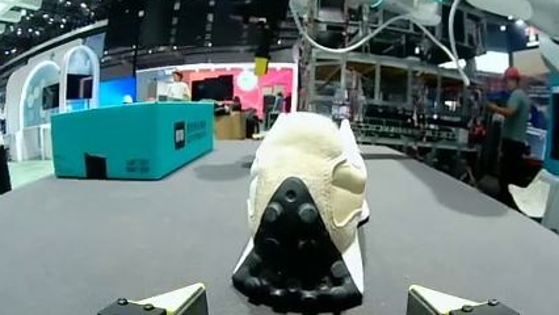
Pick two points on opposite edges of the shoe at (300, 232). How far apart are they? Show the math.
True span ≈ 12.0 cm
Endpoints: (297, 310), (307, 113)
Span in pixels = sqrt((307 - 297)^2 + (310 - 113)^2) = 197 px
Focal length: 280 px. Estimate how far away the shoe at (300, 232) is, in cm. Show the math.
Distance from the camera = focal length * true span / span in pixels = 280 * 12.0 / 197 = 17.1 cm
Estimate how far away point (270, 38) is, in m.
0.47
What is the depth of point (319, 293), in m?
0.16
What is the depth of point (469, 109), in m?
2.51
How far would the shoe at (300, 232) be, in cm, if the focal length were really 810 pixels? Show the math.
Distance from the camera = focal length * true span / span in pixels = 810 * 12.0 / 197 = 49.3 cm
